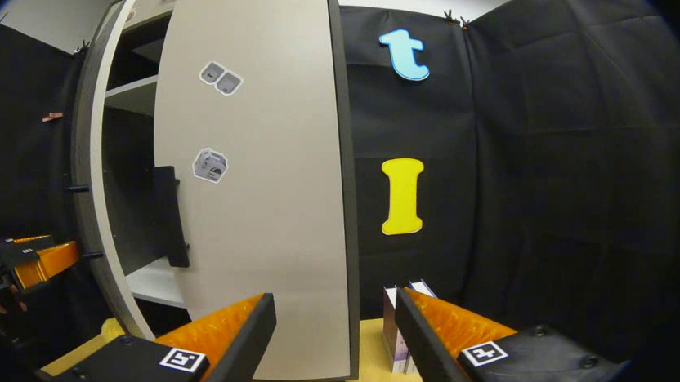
Q1. camera to the spot at pixel column 279, row 82 distance pls
Answer in mm.
A1. 302

Q2. Determine whether the spot at pixel column 483, row 74 is positioned farther from the camera than the spot at pixel column 226, row 242.
A2. yes

Q3. Tell me which of the spot at pixel column 504, row 92 and the spot at pixel column 330, row 196 is more distant from the lens.
A3. spot at pixel column 504, row 92

Q4. What is the depth value of the spot at pixel column 187, row 215? Answer in mm.
A4. 311

